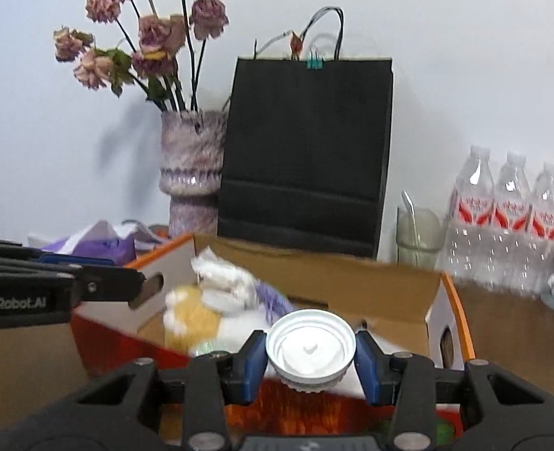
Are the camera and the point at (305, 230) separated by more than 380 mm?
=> yes
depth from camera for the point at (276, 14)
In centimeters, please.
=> 56.4 cm
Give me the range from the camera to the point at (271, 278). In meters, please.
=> 0.430 m
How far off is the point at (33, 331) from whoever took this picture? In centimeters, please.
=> 32.3 cm
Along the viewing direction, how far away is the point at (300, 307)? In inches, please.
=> 16.5 in
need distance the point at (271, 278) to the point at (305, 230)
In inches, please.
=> 4.5 in
